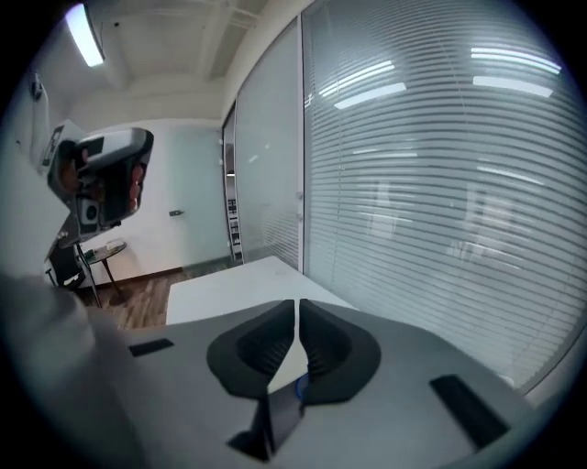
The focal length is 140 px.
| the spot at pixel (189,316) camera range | 15 inches |
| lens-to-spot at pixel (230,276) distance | 25 inches |
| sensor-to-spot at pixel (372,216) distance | 16 inches |
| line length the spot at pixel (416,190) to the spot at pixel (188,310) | 33 inches |
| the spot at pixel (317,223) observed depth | 23 inches |
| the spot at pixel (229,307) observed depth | 18 inches |
